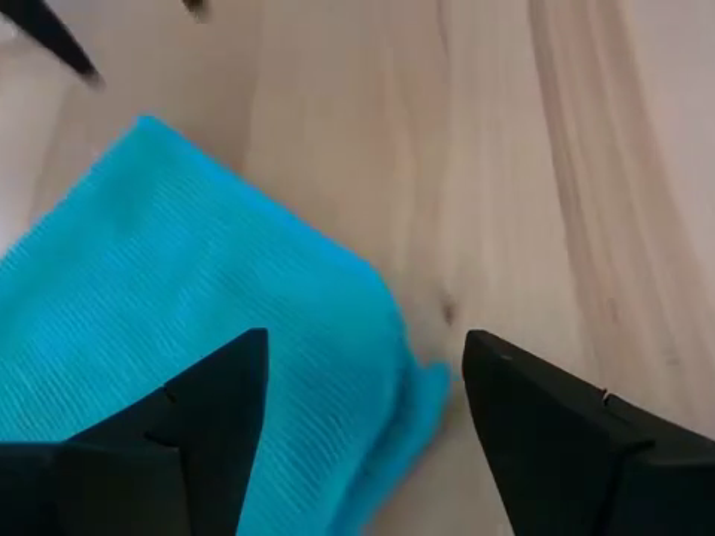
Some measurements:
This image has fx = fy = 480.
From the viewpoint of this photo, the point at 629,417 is 6.8 centimetres away.
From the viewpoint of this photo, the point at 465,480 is 10.7 centimetres away.
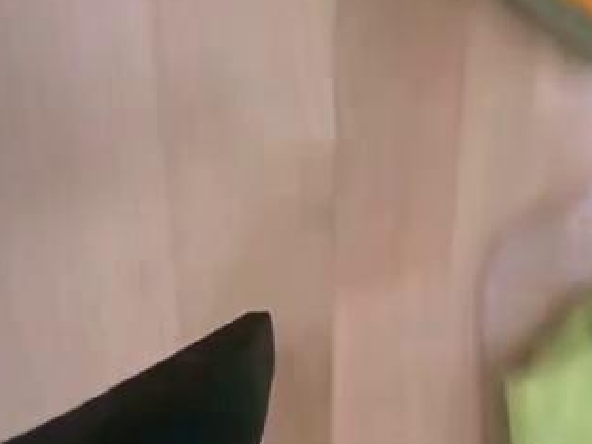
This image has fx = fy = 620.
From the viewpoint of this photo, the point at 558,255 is 23.3 centimetres away.
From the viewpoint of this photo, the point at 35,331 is 16.1 centimetres away.
